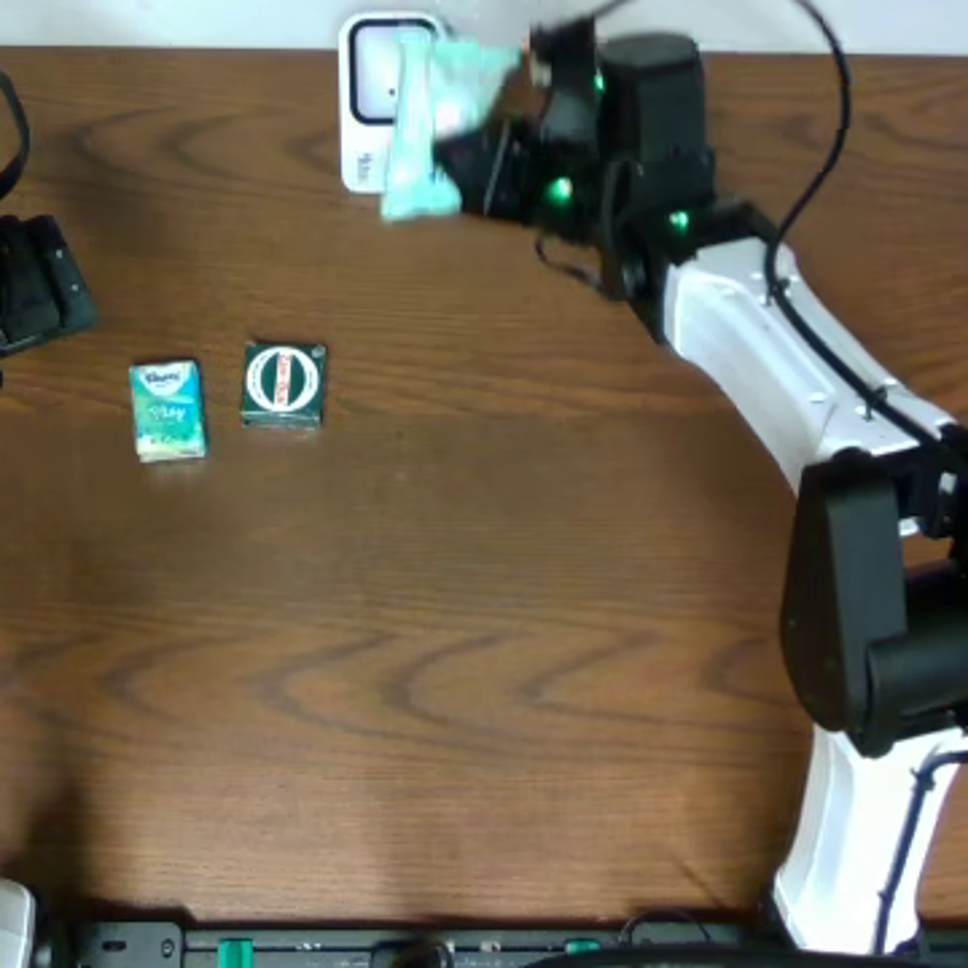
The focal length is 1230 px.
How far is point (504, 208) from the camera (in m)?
0.79
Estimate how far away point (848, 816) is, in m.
0.59
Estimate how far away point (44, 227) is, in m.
0.69
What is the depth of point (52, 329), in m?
0.66
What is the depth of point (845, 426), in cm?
52.9
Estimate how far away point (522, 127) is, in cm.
77.3
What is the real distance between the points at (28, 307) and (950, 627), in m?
0.48
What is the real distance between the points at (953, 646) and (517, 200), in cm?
40.3
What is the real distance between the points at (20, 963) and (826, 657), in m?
0.45
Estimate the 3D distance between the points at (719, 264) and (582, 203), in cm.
14.3
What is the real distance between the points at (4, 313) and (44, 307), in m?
0.02
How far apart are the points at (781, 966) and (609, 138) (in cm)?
48.3
